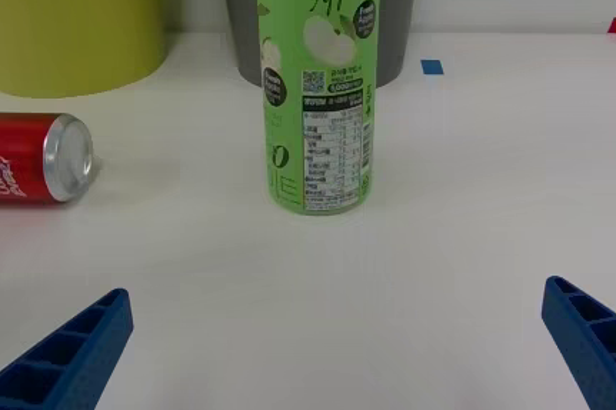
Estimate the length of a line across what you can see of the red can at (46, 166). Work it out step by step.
Real span ≈ 5.4 cm
Endpoints: (46, 113), (46, 205)
Span in the image = 205 - 113 = 92 px
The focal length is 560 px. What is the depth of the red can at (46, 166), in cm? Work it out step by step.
Distance = focal length · real span / span in the image = 560 · 5.4 / 92 = 32.9 cm
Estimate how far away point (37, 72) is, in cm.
45.8
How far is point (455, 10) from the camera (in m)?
0.62
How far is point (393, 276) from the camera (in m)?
0.29
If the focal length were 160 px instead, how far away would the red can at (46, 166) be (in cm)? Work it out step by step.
Distance = focal length · real span / span in the image = 160 · 5.4 / 92 = 9.4 cm
